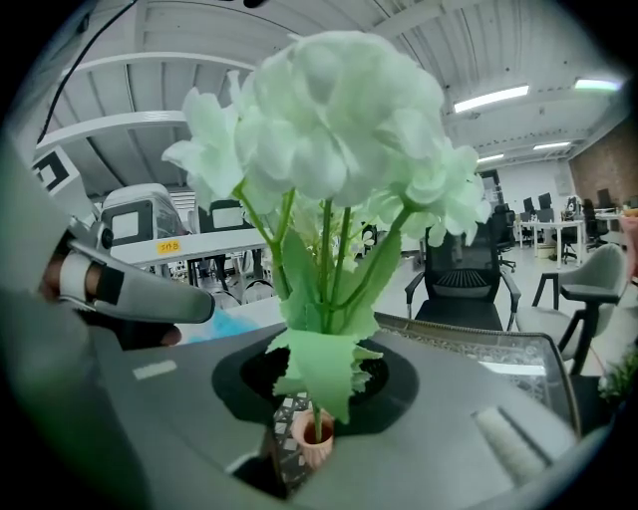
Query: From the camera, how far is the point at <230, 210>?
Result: 555 mm.
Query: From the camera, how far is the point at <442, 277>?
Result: 819 mm.
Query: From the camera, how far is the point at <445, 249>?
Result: 832 mm.
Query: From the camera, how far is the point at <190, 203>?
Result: 750 mm.
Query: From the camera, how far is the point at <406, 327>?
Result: 422 mm.
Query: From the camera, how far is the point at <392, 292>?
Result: 2097 mm.
